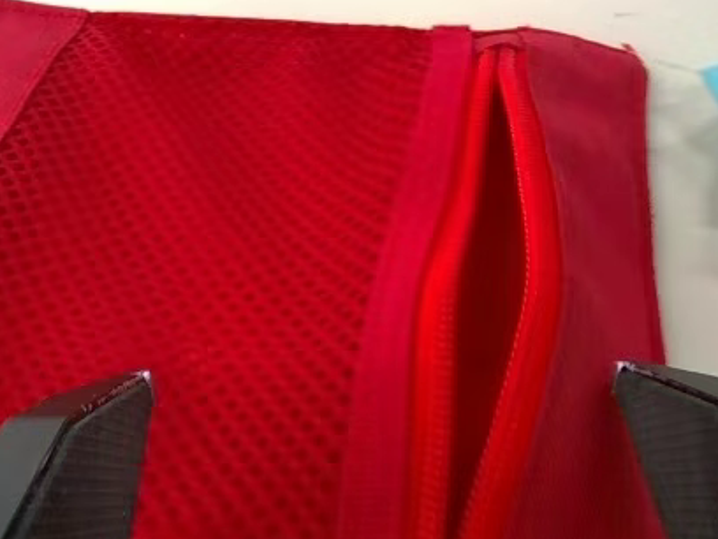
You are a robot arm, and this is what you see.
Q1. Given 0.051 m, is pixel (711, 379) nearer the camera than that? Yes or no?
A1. No

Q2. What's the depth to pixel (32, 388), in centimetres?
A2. 12 cm

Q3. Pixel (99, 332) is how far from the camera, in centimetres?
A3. 12 cm

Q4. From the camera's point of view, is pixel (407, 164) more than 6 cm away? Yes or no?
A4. Yes

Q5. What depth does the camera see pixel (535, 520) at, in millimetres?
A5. 89 mm

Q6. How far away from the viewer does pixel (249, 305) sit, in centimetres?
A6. 12 cm

